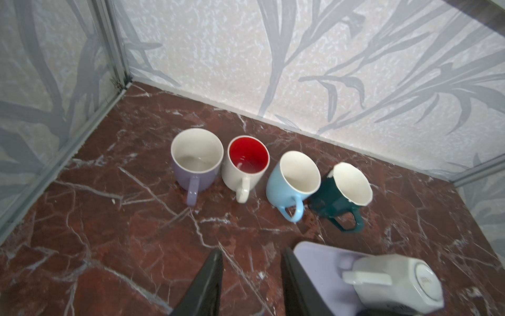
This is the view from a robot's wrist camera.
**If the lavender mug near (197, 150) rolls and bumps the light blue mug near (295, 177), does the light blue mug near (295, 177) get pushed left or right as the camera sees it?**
right

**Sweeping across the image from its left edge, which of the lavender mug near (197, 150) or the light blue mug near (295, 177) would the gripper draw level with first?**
the lavender mug

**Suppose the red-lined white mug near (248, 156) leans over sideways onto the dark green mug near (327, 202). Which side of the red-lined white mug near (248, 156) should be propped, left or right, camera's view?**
right

